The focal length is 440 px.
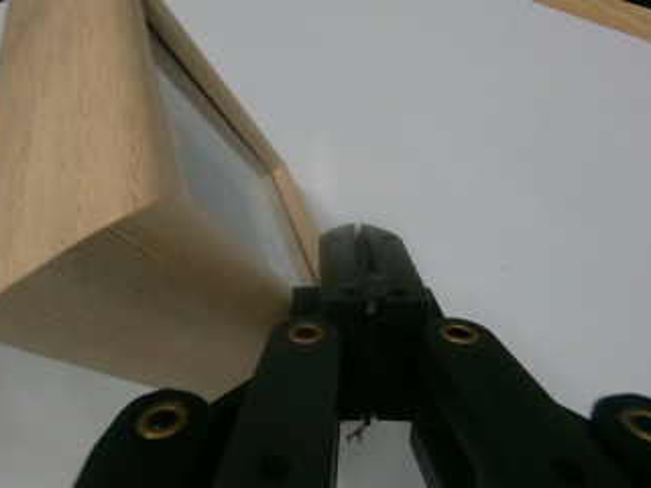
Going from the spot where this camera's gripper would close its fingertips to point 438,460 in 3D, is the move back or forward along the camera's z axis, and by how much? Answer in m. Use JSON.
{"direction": "back", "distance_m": 0.043}

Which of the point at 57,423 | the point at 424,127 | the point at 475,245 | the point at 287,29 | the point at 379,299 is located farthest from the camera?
the point at 287,29

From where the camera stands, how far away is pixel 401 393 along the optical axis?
0.274 feet

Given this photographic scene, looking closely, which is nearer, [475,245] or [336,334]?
[336,334]

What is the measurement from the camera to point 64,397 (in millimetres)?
162

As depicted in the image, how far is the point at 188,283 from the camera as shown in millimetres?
68

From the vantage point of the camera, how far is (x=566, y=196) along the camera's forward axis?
0.217m

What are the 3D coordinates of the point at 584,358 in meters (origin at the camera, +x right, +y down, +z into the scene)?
(0.097, 0.043, 0.167)

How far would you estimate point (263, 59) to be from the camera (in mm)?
299

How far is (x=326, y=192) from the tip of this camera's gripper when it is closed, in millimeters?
116

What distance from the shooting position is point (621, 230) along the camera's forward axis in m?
0.204

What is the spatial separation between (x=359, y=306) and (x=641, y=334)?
0.150 m

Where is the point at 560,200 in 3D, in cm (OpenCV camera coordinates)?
(11.3, -2.1, 21.6)

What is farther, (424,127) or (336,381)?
(424,127)

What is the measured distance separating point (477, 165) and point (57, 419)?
21.9cm

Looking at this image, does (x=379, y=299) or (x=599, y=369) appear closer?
(x=379, y=299)

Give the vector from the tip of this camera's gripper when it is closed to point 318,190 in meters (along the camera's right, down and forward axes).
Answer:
(-0.009, -0.036, 0.112)

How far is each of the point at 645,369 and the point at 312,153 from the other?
0.175 metres

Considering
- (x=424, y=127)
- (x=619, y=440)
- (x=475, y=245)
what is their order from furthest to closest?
(x=424, y=127)
(x=475, y=245)
(x=619, y=440)

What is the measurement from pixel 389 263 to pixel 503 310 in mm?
108

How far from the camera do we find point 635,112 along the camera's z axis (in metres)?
0.256

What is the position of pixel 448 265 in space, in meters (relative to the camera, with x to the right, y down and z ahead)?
(0.054, 0.009, 0.195)

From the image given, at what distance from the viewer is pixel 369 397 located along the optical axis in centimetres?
8.5

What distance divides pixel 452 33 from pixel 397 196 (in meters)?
0.166

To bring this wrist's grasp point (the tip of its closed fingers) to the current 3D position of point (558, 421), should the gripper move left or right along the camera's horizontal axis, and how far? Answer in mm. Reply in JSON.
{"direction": "right", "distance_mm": 23}

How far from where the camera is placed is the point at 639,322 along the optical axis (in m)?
0.176

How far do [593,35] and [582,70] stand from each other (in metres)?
0.047
